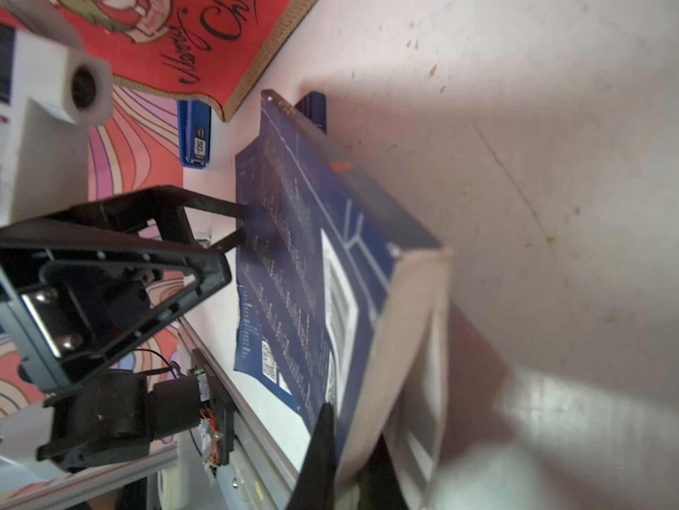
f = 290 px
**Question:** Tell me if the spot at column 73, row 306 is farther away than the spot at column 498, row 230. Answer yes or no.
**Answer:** yes

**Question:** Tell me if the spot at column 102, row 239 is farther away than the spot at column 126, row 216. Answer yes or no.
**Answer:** no

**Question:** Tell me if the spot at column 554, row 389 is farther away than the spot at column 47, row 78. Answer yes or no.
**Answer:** no

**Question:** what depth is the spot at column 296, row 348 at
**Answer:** 5.3 inches

